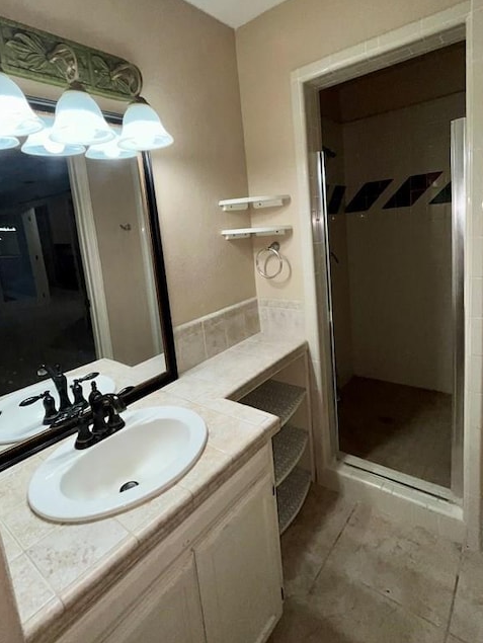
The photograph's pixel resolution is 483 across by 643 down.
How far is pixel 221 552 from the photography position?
1061 mm

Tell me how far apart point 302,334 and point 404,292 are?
1325mm

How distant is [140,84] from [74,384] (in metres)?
1.18

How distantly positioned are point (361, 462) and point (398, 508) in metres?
0.27

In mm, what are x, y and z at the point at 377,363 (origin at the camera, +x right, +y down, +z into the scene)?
(1164, 330, 3027)

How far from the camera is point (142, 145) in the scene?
1.19 m

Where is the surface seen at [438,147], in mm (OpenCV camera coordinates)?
(1392, -1238, 2303)

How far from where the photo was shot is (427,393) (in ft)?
9.13

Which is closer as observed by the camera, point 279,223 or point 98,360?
point 98,360

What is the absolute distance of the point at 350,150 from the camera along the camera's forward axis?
2.65 metres

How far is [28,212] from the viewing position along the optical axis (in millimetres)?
1074

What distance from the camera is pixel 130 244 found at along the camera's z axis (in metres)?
1.37

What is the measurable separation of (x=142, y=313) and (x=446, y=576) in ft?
5.41

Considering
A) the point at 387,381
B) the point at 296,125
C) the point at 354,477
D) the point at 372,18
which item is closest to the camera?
the point at 372,18

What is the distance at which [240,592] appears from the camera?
1.16m

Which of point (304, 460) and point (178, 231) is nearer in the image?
point (178, 231)

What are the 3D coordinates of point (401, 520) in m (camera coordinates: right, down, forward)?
(0.78, 0.95, 1.81)

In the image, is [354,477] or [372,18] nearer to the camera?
[372,18]

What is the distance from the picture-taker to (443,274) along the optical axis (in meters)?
2.53

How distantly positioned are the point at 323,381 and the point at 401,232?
1.47m

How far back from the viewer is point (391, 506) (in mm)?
1833

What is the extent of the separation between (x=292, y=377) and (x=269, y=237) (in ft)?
2.55

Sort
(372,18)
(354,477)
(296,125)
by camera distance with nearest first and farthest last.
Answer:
(372,18)
(296,125)
(354,477)
